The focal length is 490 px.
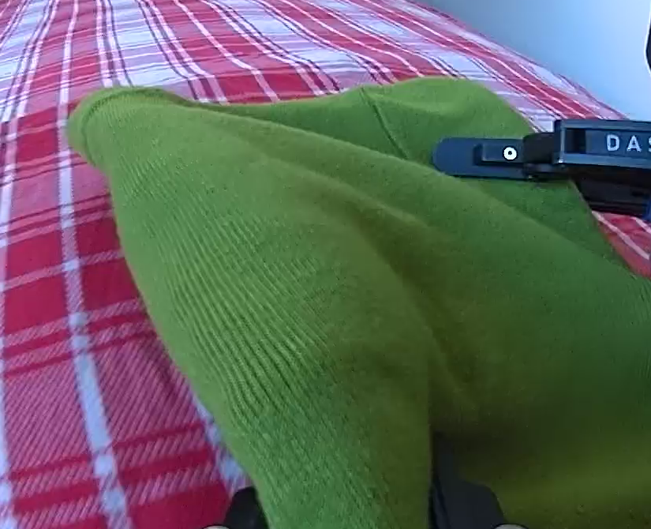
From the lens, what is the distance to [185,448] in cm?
15.3

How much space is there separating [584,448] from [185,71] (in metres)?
0.430

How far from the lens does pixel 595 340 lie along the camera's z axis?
13.7 cm

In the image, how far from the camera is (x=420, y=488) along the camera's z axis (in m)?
0.080

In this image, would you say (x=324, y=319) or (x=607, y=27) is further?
(x=607, y=27)

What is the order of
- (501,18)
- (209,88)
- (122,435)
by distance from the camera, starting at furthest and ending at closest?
(501,18), (209,88), (122,435)

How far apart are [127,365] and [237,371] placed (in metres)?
0.110

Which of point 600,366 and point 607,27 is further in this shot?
point 607,27

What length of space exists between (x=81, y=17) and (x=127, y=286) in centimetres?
62.2

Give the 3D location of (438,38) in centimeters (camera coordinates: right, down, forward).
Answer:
(15.5, -33.0, 63.1)

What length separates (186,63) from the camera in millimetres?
436

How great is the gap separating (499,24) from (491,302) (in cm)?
188.1

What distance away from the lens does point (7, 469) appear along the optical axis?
5.26 inches

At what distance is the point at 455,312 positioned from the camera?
13.4 centimetres

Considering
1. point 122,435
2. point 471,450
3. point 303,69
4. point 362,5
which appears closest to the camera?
point 471,450

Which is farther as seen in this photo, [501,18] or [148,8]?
[501,18]

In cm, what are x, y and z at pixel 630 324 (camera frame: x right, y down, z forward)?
(10.5, 1.8, 14.2)

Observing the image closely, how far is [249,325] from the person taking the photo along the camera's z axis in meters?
0.090

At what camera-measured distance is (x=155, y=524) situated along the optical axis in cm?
13.0

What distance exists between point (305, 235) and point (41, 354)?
0.140 m

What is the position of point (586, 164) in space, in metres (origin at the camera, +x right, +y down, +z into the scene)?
(0.091, -0.038, 0.152)

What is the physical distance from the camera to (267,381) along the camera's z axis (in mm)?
85

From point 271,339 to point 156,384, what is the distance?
10.3 centimetres
